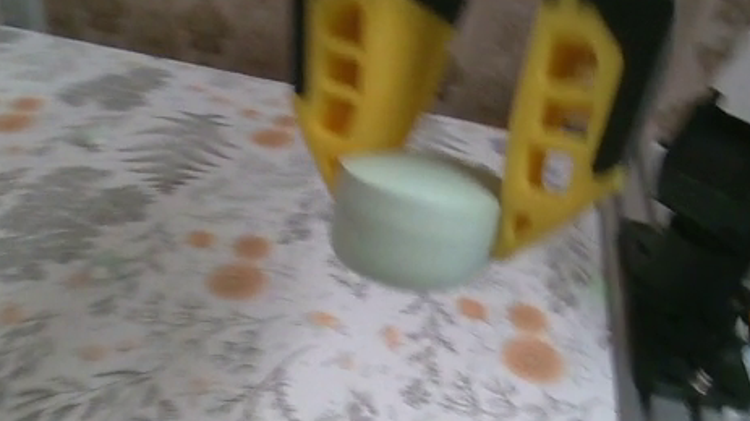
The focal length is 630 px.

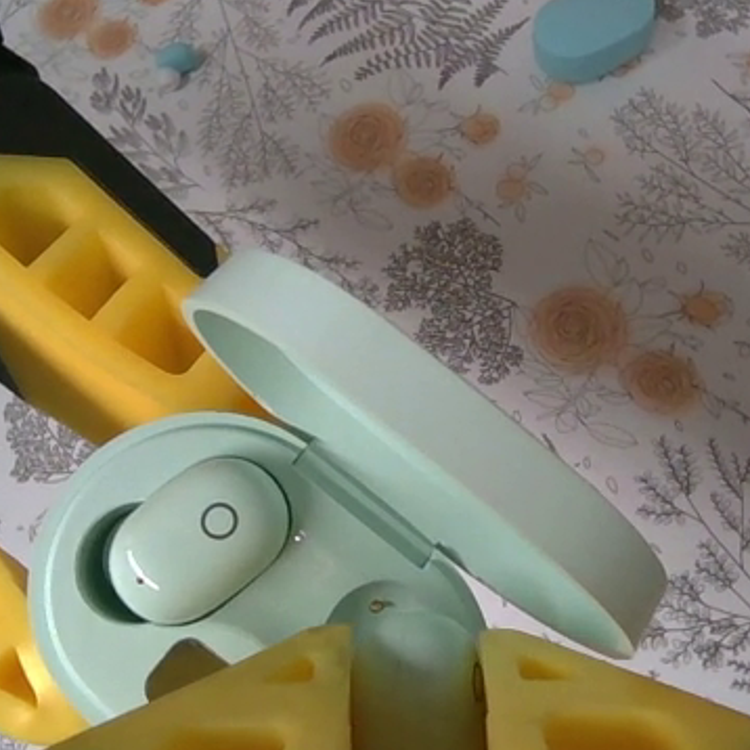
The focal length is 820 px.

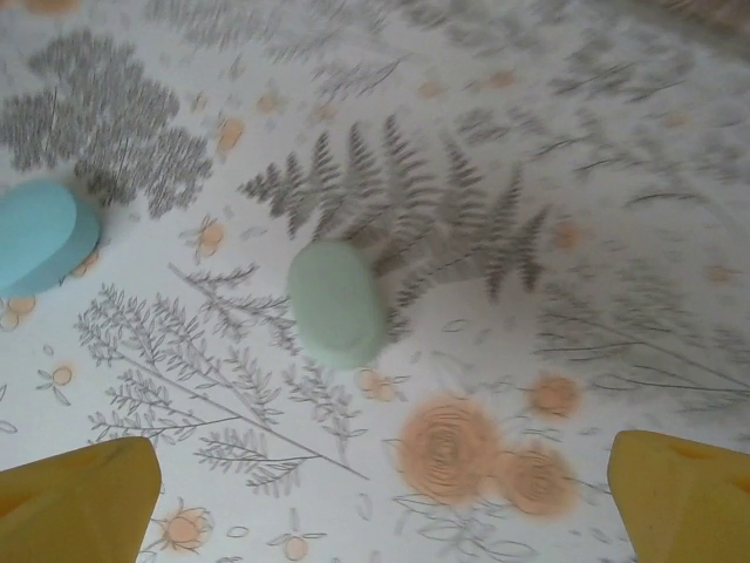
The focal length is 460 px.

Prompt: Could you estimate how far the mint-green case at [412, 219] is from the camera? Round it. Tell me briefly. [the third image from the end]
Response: It's 0.14 m away.

